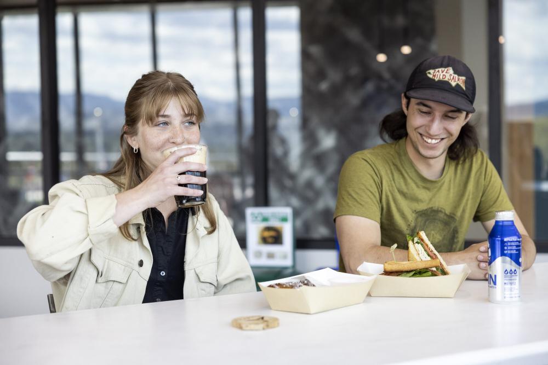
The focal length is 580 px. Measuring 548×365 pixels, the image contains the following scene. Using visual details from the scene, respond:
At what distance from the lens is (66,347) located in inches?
44.1

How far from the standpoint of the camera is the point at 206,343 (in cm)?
111

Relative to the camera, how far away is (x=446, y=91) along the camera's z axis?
203cm

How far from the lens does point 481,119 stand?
4023mm

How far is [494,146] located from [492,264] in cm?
255

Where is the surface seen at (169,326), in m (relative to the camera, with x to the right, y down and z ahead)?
(-0.23, 0.31, 1.25)

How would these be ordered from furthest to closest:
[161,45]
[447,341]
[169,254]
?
1. [161,45]
2. [169,254]
3. [447,341]

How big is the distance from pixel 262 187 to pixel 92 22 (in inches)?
112

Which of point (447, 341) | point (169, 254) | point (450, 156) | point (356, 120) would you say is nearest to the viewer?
point (447, 341)

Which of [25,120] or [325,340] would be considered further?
[25,120]

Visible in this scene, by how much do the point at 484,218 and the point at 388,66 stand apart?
249 centimetres

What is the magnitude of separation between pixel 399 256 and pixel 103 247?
0.90 metres

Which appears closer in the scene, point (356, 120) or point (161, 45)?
point (356, 120)

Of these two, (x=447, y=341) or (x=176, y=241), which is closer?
(x=447, y=341)

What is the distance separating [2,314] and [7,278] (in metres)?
0.26

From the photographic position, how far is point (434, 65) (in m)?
2.09

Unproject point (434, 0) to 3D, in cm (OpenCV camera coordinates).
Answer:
(124, -141, 447)

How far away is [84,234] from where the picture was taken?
148cm

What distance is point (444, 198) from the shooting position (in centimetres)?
221

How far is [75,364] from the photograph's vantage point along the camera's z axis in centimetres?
102

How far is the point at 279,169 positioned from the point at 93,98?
2.18 m

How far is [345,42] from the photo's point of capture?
15.6ft

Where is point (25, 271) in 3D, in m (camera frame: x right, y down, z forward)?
(-1.74, 0.62, 4.06)
